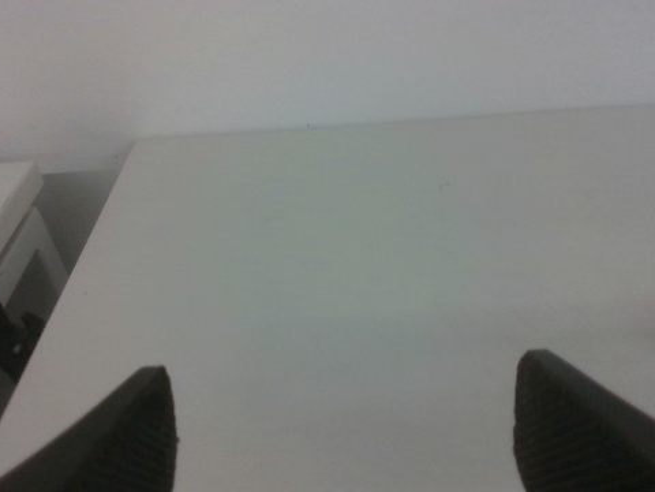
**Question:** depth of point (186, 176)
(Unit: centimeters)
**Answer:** Looks like 57.2 cm.

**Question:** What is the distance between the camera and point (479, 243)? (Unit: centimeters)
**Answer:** Maybe 46.0 cm.

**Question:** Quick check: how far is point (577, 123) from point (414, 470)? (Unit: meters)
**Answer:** That's roughly 0.430 m.

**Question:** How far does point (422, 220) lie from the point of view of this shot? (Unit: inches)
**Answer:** 19.3 in.

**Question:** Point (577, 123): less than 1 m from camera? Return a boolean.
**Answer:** true

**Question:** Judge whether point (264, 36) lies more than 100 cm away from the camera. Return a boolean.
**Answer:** false

